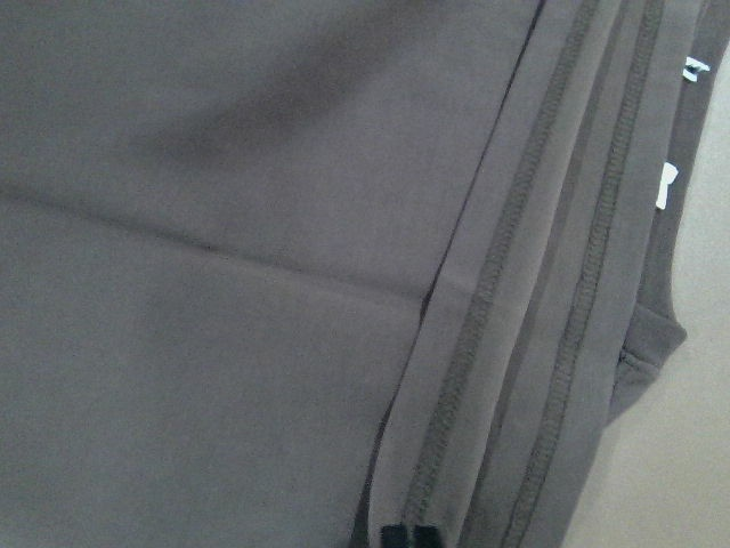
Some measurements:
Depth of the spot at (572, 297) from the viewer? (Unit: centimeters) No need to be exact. Roughly 20 cm.
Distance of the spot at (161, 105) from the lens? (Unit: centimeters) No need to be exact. Somewhere near 19 cm.
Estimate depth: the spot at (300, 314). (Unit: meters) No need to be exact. Its depth is about 0.18 m.
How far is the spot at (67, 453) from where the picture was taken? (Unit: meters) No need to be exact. Looks like 0.17 m.
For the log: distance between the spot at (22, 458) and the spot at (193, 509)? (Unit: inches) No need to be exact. approx 2 in
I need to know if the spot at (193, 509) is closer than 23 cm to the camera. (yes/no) Yes.
